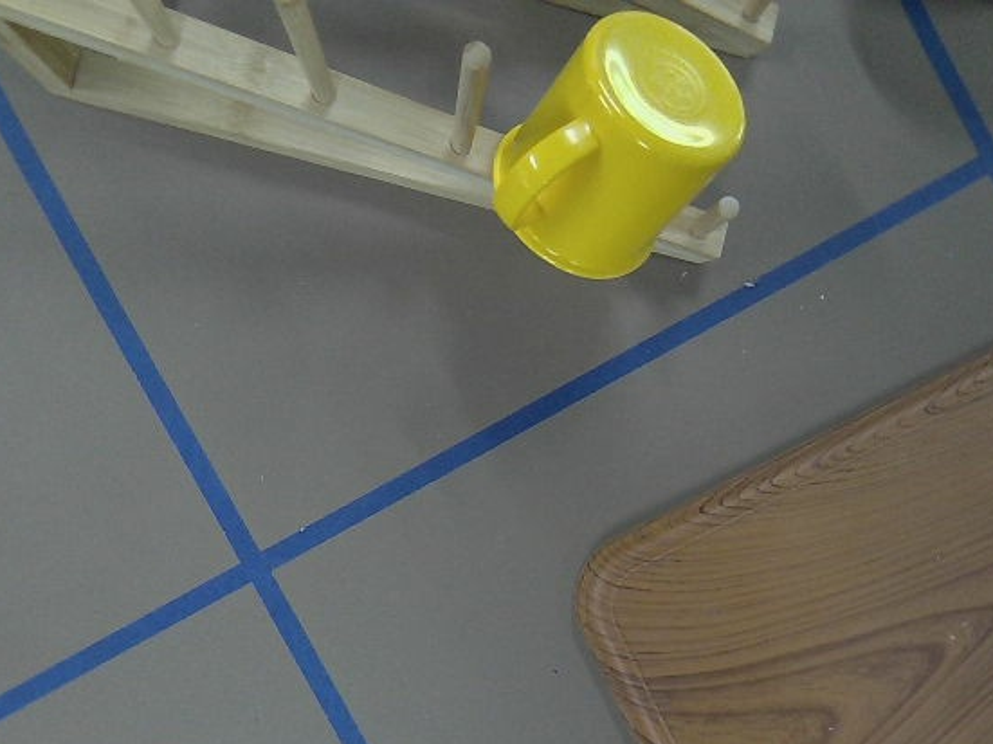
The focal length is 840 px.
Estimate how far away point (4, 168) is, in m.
0.374
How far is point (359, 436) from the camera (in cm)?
38.4
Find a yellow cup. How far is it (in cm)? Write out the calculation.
Location: (638, 121)
Edge pixels: (530, 247), (703, 45)
Size in pixels = sqrt((703 - 530)^2 + (247 - 45)^2) = 266 px
Real size: about 9.3 cm
Depth = focal length * real size / size in pixels = 840 * 9.3 / 266 = 29.4 cm
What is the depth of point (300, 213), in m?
0.383
